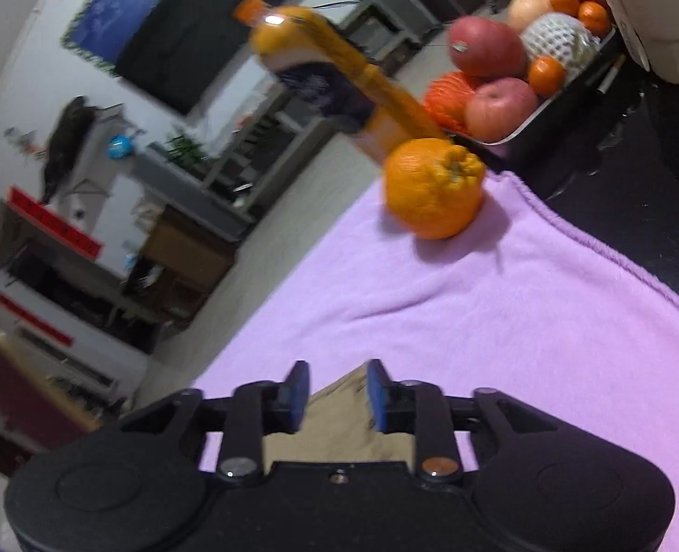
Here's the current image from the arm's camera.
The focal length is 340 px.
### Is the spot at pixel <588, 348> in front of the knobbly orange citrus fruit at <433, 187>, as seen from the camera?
Yes.

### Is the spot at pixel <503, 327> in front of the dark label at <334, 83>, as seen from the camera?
Yes.

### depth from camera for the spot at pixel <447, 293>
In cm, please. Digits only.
29.2

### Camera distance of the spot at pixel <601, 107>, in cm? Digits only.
23.5

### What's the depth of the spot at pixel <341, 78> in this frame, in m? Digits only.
0.280

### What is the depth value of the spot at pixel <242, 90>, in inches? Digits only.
77.4

